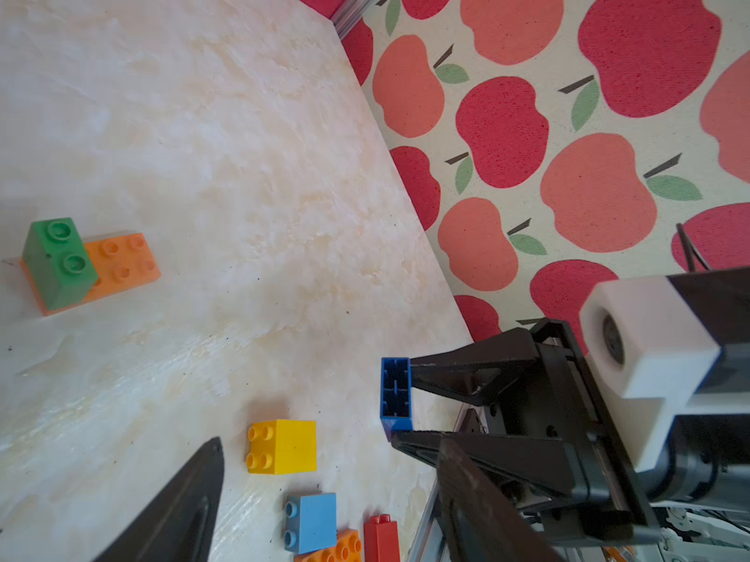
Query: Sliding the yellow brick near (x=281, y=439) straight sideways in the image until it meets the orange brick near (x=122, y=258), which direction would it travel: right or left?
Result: left
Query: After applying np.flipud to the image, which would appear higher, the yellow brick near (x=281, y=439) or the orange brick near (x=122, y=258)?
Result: the yellow brick
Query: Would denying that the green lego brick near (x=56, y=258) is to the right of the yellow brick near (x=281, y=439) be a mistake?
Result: no
